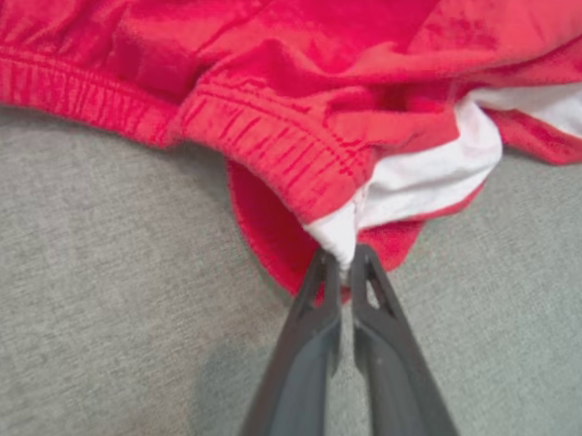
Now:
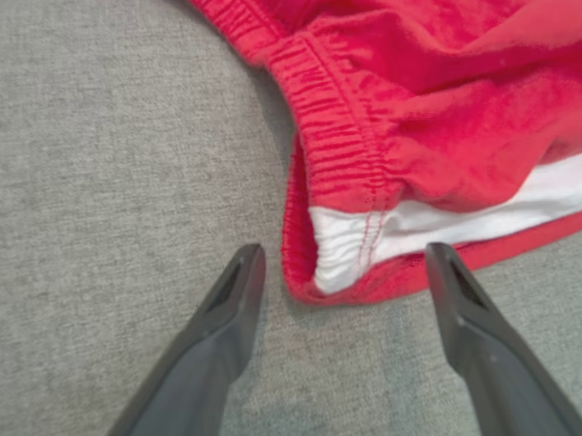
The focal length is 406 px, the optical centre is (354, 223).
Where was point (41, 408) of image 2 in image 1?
out of view
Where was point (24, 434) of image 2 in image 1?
out of view
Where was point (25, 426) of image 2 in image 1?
out of view
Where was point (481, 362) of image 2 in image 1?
on the gripper
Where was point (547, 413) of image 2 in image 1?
on the gripper
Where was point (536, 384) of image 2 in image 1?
on the gripper
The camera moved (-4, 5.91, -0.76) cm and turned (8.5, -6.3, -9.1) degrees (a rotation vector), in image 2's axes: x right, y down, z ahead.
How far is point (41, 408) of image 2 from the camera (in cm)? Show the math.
Same point in image 1: out of view, so can't triangulate
Estimated depth: about 10.1 cm
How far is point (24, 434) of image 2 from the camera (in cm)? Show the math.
Same point in image 1: out of view, so can't triangulate
Estimated depth: about 9.8 cm
